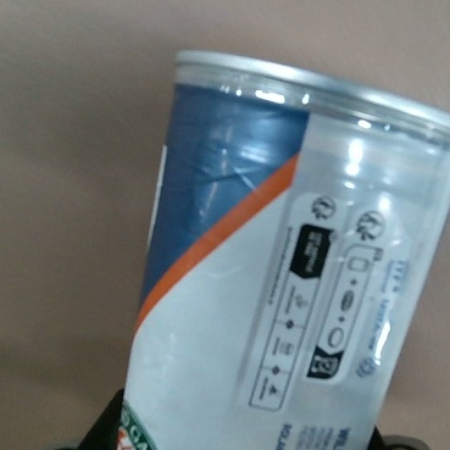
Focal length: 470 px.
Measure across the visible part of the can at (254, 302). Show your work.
Physical size ≈ 5.8 cm
Edges: (143, 285), (407, 326)
Size in pixels = √((407 - 143)² + (326 - 285)²) = 267 px
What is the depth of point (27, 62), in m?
0.149
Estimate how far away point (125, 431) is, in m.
0.107
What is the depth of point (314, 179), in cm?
8.7
